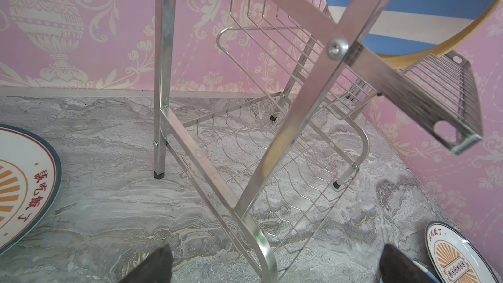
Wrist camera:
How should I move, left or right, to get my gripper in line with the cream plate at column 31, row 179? left
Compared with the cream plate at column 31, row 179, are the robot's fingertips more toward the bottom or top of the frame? bottom
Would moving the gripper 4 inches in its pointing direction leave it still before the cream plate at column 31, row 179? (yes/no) yes
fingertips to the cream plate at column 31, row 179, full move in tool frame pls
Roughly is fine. left by 13 inches, then down by 4 inches, then forward by 6 inches
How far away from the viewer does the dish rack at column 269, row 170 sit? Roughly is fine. 7 inches
